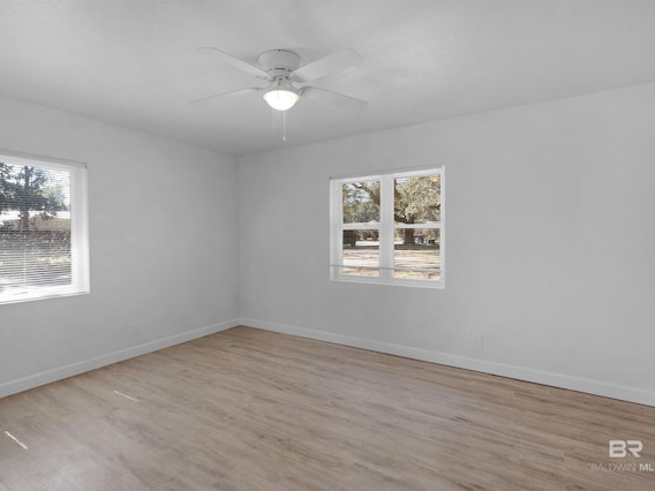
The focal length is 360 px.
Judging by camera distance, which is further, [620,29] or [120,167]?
[120,167]

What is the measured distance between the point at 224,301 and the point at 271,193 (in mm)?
1688

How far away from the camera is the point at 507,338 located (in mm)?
3435

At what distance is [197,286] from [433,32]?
3940mm

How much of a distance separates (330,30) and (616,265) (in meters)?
2.88

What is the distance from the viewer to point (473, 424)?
2.56 metres

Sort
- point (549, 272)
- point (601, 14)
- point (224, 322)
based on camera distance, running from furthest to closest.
point (224, 322)
point (549, 272)
point (601, 14)

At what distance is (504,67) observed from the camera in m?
2.59

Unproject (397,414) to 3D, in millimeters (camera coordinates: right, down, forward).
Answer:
(518, 1262, 2708)

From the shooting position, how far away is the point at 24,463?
207 centimetres

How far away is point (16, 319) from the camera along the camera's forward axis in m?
3.03

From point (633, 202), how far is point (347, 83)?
2466 millimetres

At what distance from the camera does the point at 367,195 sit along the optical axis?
440cm

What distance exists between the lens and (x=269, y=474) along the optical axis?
2.01 metres

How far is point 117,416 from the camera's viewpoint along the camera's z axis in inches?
103

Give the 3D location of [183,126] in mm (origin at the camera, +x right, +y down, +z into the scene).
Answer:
(-1548, -1284, 3828)

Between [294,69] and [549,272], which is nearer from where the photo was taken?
[294,69]

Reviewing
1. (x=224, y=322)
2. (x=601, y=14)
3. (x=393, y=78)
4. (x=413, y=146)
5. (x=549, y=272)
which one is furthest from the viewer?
(x=224, y=322)

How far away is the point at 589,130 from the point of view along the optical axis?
121 inches

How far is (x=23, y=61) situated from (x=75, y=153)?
1.17 meters

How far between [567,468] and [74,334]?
4.08m

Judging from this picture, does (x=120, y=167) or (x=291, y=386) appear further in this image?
(x=120, y=167)

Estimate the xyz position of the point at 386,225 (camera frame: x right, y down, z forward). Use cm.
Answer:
(69, -24, 426)
